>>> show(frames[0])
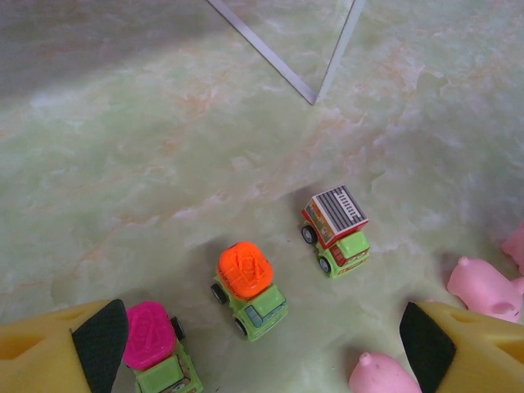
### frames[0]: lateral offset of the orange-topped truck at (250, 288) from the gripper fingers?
My estimate is 0.8 cm left.

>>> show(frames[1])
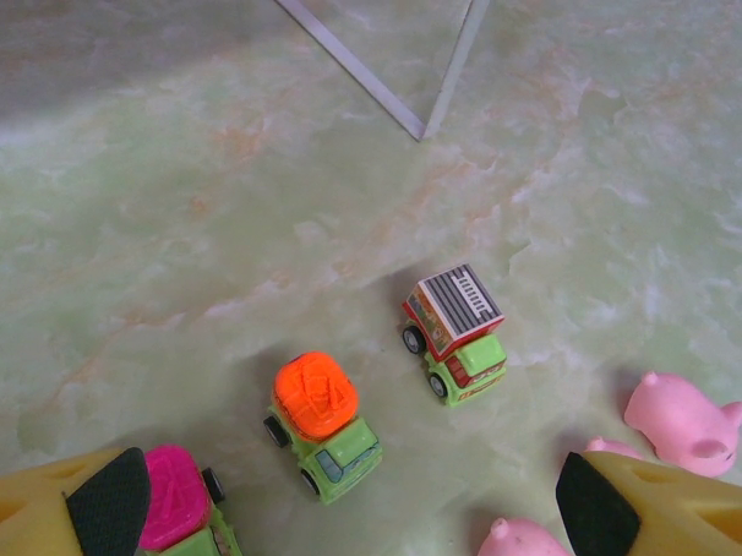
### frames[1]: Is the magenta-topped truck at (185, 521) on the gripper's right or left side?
Left.

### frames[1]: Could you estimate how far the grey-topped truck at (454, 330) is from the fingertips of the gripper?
It's 10.1 cm.

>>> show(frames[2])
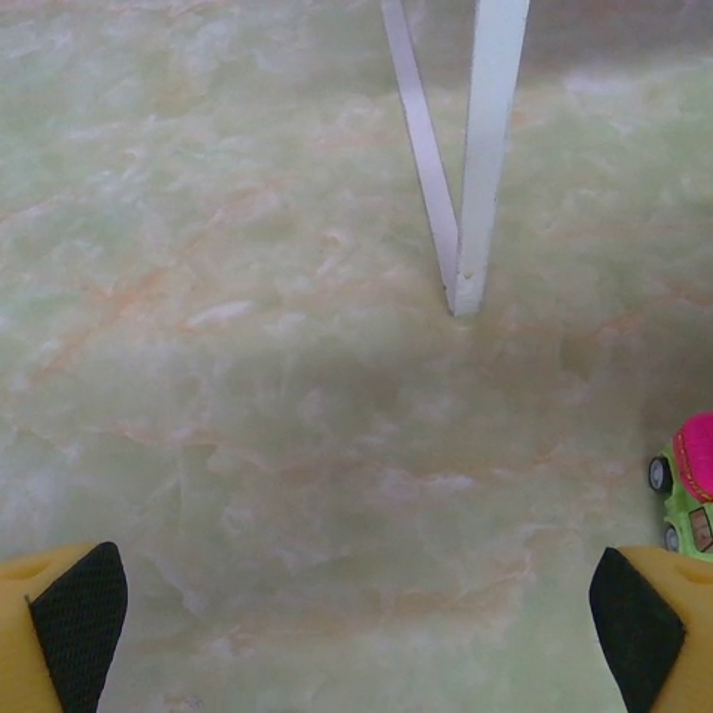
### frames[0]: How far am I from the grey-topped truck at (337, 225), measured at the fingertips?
Something like 10.8 cm.

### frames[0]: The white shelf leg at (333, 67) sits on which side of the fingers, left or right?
Right, I think.

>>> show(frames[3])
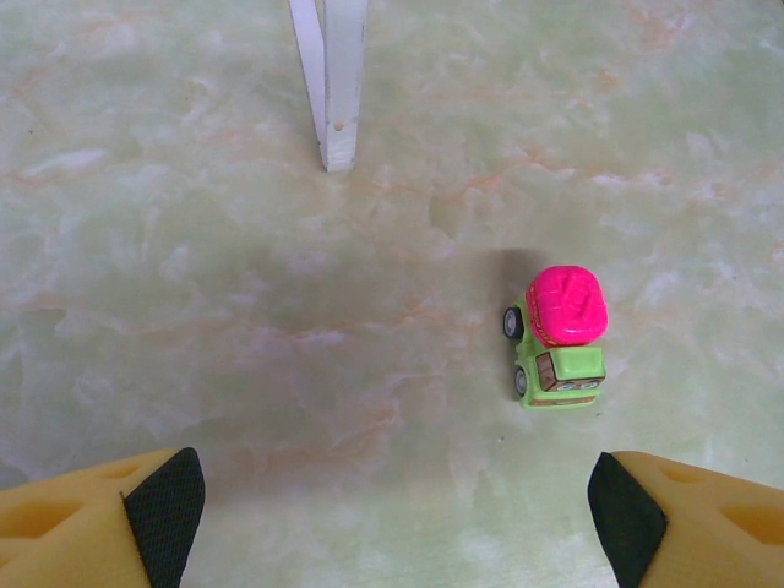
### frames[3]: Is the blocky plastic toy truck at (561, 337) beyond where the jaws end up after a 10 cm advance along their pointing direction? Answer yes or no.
No.

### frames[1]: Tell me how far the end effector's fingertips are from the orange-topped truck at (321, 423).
Close to 7.3 cm.

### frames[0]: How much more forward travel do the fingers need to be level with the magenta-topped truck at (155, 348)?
2.6 cm more.

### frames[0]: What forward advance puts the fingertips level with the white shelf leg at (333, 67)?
20.7 cm more.

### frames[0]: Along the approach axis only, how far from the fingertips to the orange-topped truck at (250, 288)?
5.6 cm or so.

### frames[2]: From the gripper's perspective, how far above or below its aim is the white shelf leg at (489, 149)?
I'd say 4.4 cm up.

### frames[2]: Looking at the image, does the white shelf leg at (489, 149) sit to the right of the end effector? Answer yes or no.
Yes.

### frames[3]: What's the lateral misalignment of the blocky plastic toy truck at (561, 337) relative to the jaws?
Approximately 5.7 cm right.

